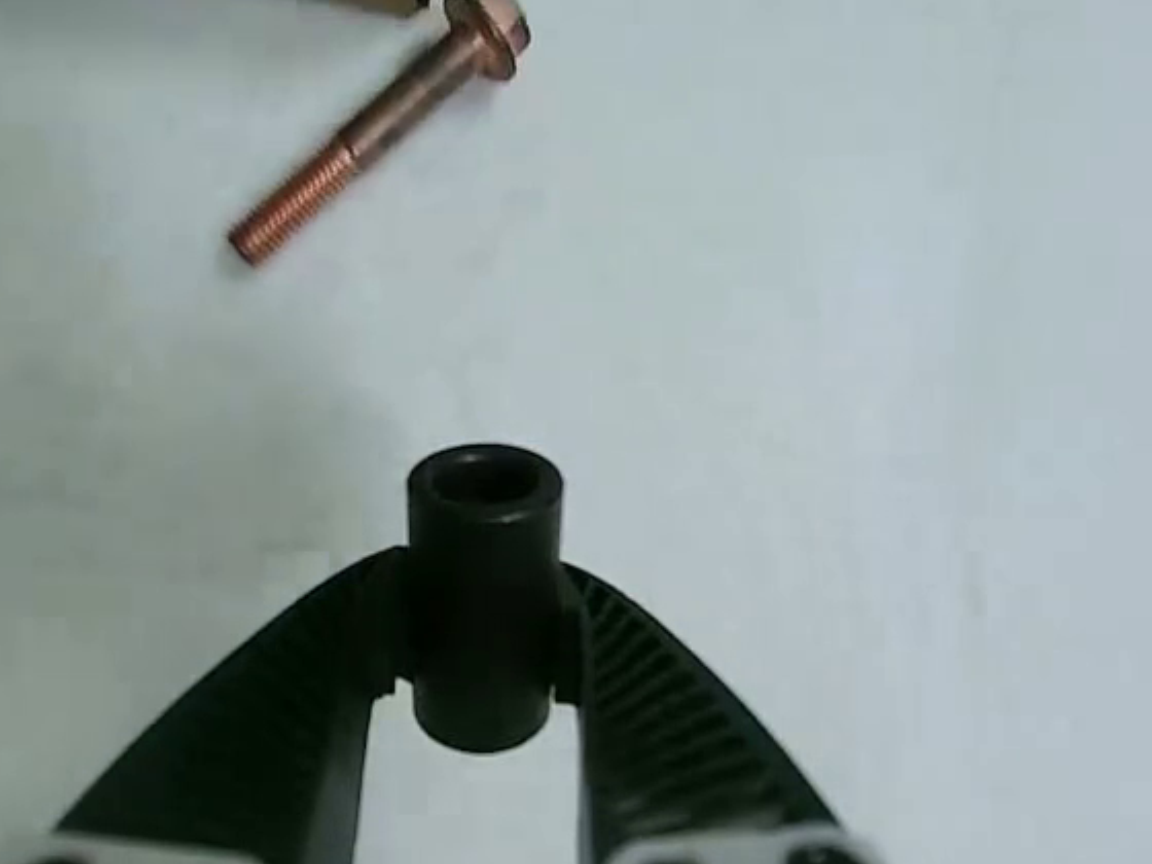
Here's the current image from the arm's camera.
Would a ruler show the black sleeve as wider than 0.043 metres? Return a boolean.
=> false
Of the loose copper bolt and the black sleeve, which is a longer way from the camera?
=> the loose copper bolt
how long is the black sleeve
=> 0.042 metres
